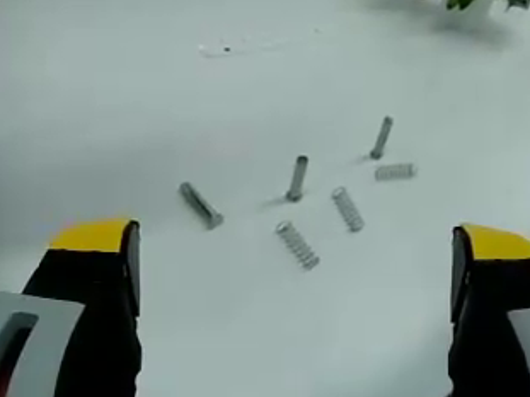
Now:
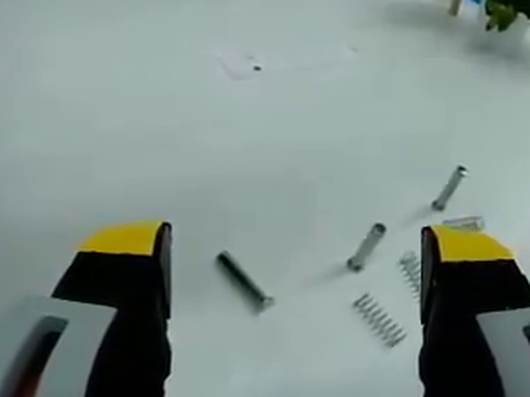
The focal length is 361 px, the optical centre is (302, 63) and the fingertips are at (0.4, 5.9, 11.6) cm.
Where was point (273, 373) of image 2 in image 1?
[217, 275]
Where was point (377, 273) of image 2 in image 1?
[312, 204]
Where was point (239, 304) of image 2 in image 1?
[195, 221]
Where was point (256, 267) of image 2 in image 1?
[212, 195]
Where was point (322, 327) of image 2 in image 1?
[262, 242]
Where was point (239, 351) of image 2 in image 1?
[193, 260]
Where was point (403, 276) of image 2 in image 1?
[334, 208]
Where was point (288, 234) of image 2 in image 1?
[241, 172]
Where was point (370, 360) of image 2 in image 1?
[297, 271]
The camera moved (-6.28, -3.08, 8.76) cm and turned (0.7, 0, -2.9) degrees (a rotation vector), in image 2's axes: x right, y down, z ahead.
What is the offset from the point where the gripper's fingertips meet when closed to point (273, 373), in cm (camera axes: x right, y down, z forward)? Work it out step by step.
Same point in image 1: (217, 275)
Lens distortion: too large to triangulate
Estimated depth ≈ 18.2 cm
Right of the camera ≈ -2.0 cm
Down from the camera ≈ 21.7 cm
Offset = (right, down, depth) - fingertips = (-2.0, 21.7, 18.2) - (0.4, 5.9, 11.6) = (-2.4, 15.8, 6.6) cm
Is that point where the fingertips would close? no
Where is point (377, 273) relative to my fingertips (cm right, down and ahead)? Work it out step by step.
Same point in image 1: (312, 204)
Lens distortion: too large to triangulate
Estimated depth ≈ 27.5 cm
Right of the camera ≈ 6.6 cm
Down from the camera ≈ 18.5 cm
Offset = (right, down, depth) - fingertips = (6.6, 18.5, 27.5) - (0.4, 5.9, 11.6) = (6.2, 12.6, 15.9) cm
Is that point where the fingertips would close? no
